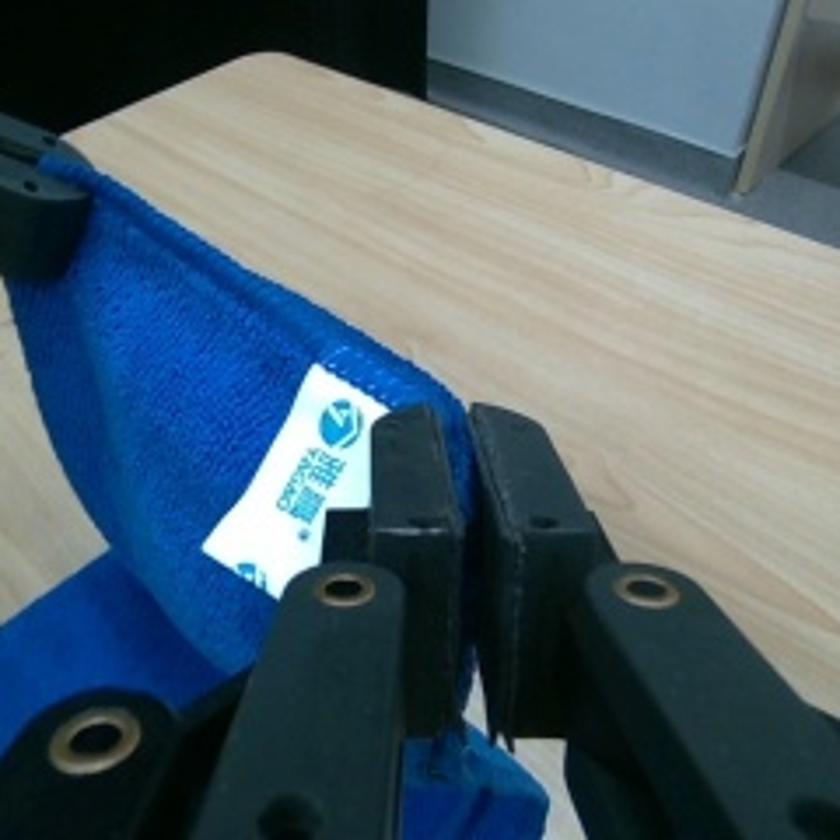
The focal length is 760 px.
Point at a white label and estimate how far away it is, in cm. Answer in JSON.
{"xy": [309, 481], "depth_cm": 10.1}
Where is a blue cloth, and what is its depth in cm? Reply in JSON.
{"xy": [173, 344], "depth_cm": 14.1}
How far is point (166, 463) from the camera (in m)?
0.139
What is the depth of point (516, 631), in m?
0.075
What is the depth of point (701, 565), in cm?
24.1
